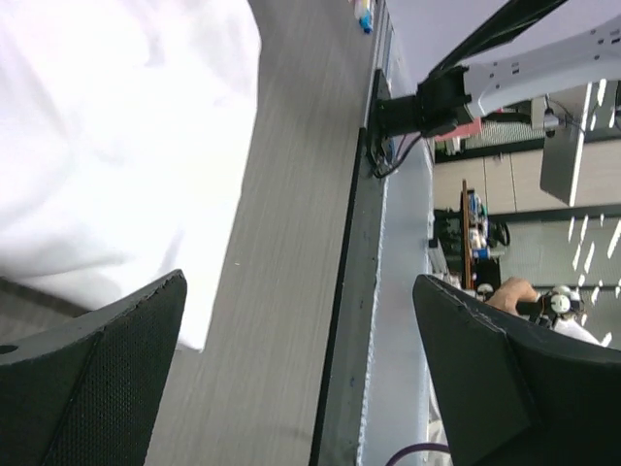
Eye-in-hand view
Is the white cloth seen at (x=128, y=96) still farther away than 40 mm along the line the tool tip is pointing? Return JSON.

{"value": true}

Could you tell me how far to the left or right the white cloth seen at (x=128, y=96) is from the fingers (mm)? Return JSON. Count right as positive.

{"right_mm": -75}

